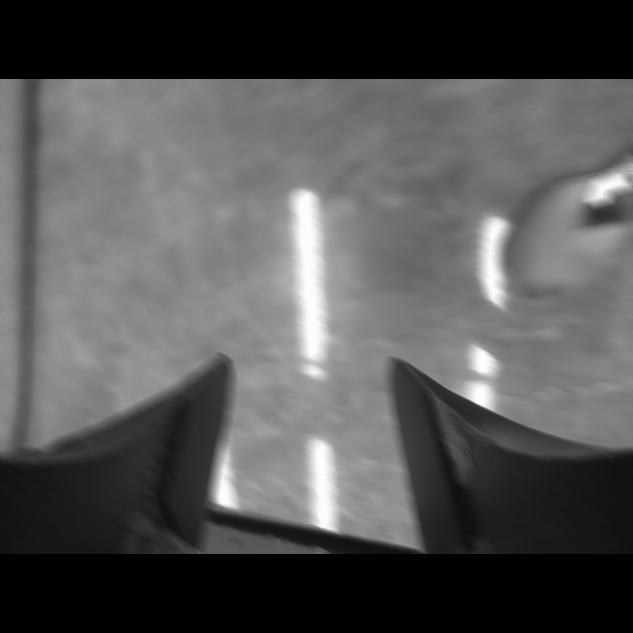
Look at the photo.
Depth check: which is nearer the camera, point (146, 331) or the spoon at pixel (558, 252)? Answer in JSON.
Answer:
{"value": "spoon at pixel (558, 252)"}
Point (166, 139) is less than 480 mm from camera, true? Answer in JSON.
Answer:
{"value": true}
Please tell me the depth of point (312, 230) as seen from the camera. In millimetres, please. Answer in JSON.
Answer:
{"value_mm": 230}
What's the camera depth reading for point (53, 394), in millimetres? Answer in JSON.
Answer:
{"value_mm": 352}
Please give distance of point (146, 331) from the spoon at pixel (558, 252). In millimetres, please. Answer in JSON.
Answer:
{"value_mm": 270}
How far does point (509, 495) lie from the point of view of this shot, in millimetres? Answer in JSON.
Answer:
{"value_mm": 60}
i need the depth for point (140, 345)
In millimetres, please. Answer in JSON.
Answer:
{"value_mm": 300}
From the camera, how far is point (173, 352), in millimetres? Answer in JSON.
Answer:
{"value_mm": 292}
